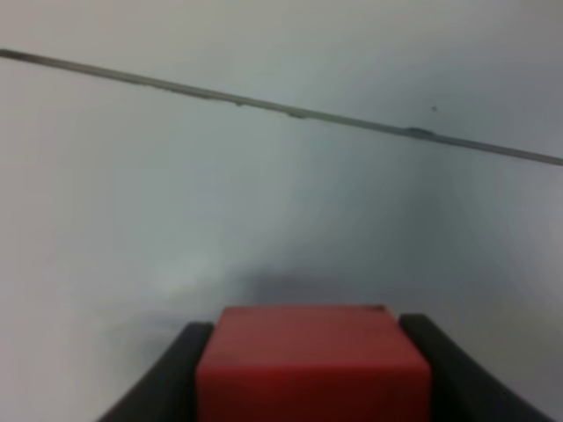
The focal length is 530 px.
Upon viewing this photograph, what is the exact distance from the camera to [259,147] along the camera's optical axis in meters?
0.164

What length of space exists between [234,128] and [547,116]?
0.301 ft

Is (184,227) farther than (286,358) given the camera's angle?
Yes

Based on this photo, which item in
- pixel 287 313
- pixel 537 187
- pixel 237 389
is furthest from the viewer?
pixel 537 187

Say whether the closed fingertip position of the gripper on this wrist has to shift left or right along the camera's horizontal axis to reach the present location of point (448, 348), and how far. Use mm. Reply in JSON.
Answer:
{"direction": "right", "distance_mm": 31}

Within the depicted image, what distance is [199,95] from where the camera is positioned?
16.6 centimetres

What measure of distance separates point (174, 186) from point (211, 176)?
0.012 m

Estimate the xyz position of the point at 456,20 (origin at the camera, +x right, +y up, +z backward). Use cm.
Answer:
(5.1, 5.7, -16.1)

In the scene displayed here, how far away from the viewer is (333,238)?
16.2cm

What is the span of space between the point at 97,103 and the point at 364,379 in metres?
0.120

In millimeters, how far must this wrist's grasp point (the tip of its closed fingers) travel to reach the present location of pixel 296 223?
50

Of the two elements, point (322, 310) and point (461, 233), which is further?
point (461, 233)

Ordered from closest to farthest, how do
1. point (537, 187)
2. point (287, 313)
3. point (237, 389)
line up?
point (237, 389) → point (287, 313) → point (537, 187)

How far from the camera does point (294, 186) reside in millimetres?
163

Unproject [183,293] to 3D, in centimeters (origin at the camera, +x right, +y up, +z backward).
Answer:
(-3.1, -2.5, -16.5)

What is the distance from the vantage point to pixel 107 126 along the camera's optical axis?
168 mm

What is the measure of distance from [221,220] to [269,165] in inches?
0.88

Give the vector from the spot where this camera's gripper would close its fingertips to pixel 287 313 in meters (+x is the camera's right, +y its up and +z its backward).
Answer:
(-0.002, 0.006, -0.007)

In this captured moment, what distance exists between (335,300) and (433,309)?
2.9cm

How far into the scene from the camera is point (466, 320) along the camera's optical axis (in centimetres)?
15.7

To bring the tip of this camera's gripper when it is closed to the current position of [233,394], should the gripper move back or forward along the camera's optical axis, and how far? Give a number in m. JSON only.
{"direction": "back", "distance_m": 0.022}

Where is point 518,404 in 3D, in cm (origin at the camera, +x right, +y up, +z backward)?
(4.2, -3.5, -9.8)

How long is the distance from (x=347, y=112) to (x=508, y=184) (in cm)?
5.1

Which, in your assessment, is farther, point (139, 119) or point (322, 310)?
point (139, 119)

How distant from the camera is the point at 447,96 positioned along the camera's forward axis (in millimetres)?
160

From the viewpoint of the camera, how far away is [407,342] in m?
0.110

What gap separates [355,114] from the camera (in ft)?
0.532
